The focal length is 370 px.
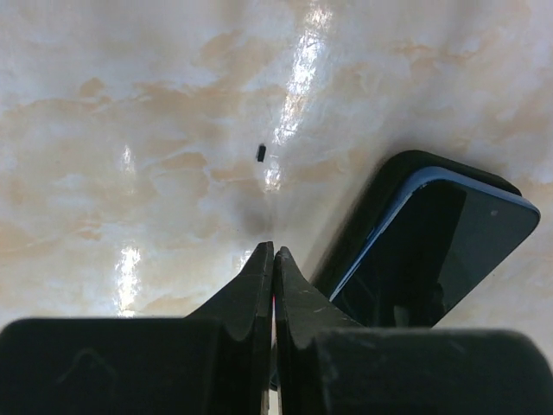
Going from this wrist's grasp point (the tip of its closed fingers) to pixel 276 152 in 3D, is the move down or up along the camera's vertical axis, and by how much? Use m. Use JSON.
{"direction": "up", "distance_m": 0.039}

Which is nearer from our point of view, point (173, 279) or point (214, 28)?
point (214, 28)

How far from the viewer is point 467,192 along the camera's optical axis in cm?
14.4

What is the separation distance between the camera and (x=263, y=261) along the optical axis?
4.74 inches

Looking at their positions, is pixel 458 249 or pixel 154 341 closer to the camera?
pixel 154 341

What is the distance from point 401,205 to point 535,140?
7.6 cm

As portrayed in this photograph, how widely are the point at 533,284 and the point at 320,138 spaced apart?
191 millimetres

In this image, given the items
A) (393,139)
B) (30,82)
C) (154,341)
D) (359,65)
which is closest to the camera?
(154,341)

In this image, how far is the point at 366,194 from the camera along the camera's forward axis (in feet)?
0.483

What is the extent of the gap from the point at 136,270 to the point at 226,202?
0.047m

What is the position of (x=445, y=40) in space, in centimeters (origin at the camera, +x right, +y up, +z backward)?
(5.7, 5.7, -12.6)

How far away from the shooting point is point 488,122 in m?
0.151

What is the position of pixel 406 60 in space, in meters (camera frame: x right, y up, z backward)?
(0.044, 0.050, -0.127)

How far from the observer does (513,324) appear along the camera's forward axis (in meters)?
0.259

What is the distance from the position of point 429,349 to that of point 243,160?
10.8 cm

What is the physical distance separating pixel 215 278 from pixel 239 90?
8.3cm

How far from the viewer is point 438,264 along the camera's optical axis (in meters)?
0.166

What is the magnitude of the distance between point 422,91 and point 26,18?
125mm

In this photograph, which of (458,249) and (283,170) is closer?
(283,170)

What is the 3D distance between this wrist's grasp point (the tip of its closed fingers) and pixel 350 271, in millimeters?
35

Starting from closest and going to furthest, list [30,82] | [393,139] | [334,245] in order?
1. [30,82]
2. [393,139]
3. [334,245]

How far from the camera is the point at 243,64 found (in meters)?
0.114

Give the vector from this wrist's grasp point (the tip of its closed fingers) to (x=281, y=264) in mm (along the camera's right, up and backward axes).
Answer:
(4, 1, 31)

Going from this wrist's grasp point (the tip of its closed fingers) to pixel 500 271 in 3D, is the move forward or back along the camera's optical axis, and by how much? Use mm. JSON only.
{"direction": "forward", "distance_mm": 66}

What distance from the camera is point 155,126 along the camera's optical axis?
0.388 feet

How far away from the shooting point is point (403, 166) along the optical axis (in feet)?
0.451

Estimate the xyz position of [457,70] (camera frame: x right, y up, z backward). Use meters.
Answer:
(0.065, 0.049, -0.134)
